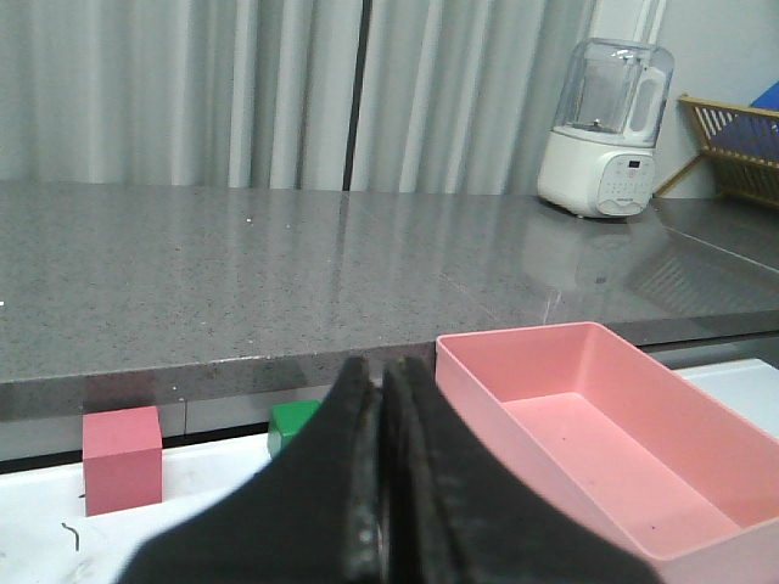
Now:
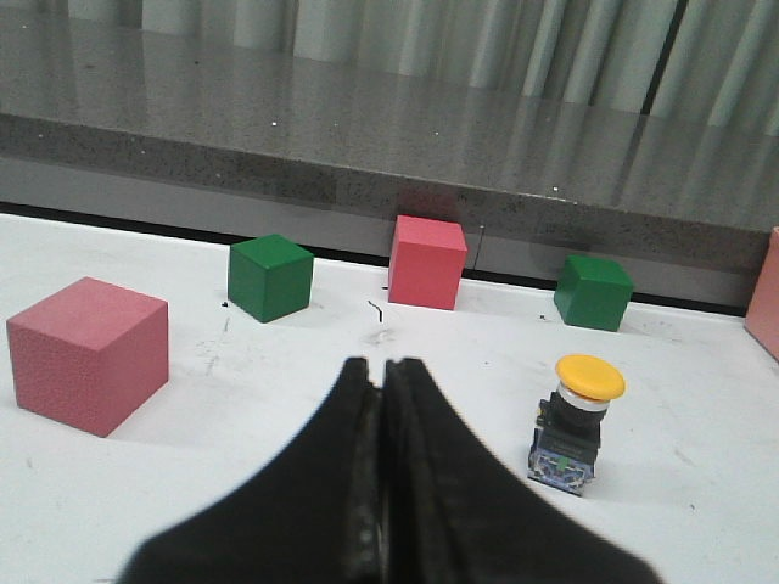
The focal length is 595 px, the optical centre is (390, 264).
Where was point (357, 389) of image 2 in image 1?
on the gripper
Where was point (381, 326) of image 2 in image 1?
[78, 558]
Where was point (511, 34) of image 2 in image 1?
[207, 130]
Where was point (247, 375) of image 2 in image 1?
out of view
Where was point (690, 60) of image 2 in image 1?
[375, 139]
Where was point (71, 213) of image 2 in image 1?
out of view
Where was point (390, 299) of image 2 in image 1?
[87, 512]
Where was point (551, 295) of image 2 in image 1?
[266, 442]
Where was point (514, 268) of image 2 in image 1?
[225, 424]
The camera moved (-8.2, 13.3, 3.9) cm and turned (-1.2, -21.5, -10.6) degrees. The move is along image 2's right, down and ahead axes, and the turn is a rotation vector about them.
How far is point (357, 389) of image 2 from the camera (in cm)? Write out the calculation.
Match in image 1: it moves with the camera, so can't triangulate
Estimated depth ≈ 10.6 cm
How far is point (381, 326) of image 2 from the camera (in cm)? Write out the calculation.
Match in image 1: (78, 558)
Lens distortion: small
Without the rotation = (78, 558) rotated by (1.2, 21.5, 10.6) degrees = (286, 473)
Parallax in y = 473 − 326 = 147 px
Pixels from centre = 473 − 264 = 209 px
Depth = (focal length × move down − pixels from centre × move ahead) / parallax = (595 × 13.3 − 209 × 3.9) / 147 = (7913.5 − 815.1) / 147 = 7098.4 / 147 = 48.3 cm
